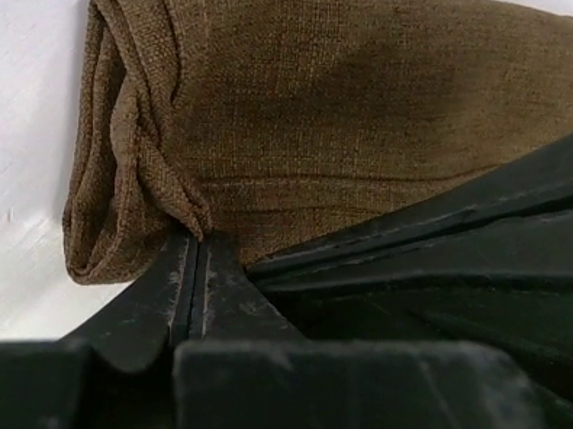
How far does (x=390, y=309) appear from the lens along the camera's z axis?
0.10 meters

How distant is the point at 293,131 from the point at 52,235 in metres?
0.07

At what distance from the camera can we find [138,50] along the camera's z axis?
12.6 cm

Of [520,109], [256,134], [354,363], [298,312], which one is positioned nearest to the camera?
[354,363]

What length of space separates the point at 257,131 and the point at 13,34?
0.222 ft

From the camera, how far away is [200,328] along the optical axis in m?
0.08

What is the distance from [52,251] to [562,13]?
198mm

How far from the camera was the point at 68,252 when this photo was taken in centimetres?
14.2

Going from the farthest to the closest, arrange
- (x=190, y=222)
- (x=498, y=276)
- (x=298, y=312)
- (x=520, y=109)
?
(x=520, y=109), (x=190, y=222), (x=298, y=312), (x=498, y=276)

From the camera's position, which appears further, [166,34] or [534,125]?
[534,125]

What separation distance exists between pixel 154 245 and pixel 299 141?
5.4 centimetres

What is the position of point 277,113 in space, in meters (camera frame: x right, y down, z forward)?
(-0.003, -0.028, 0.157)

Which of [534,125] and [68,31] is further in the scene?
[534,125]

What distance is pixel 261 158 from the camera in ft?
0.53

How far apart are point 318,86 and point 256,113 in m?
0.02

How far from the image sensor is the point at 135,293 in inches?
3.77

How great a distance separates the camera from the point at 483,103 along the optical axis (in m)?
0.19

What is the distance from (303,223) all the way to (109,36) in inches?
3.12

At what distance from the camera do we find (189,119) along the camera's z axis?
143mm

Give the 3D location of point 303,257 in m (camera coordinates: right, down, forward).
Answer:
(0.003, 0.009, 0.120)

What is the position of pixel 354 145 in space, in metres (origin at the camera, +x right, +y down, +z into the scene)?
(0.020, -0.021, 0.175)

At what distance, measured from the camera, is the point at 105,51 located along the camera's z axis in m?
0.13

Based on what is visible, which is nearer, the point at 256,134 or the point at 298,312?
the point at 298,312
